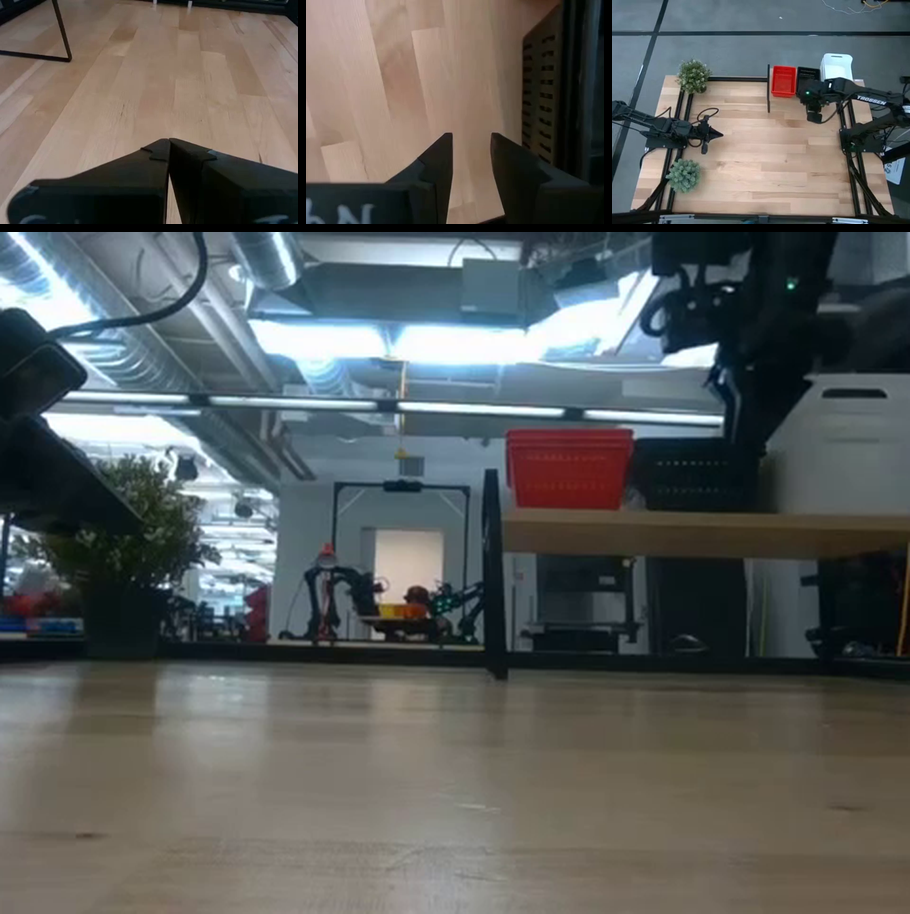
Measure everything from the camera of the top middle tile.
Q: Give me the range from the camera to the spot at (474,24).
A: roughly 281 mm
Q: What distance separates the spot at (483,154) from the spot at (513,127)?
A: roughly 63 mm
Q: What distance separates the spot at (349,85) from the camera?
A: roughly 248 mm
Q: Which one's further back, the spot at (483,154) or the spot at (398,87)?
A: the spot at (483,154)
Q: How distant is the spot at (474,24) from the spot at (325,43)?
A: roughly 192 mm
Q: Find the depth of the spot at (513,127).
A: roughly 319 mm
